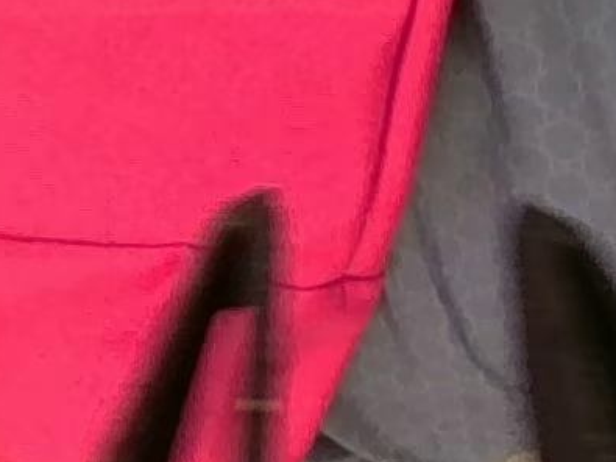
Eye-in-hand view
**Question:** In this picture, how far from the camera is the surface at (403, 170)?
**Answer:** 170 mm.

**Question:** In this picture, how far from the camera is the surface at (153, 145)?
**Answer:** 178 mm.

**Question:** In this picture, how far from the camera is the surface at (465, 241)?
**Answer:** 192 mm.

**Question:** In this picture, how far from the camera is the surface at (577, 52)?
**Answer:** 169 mm.

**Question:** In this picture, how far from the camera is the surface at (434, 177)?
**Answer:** 186 mm.

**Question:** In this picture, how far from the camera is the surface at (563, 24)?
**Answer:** 167 mm.

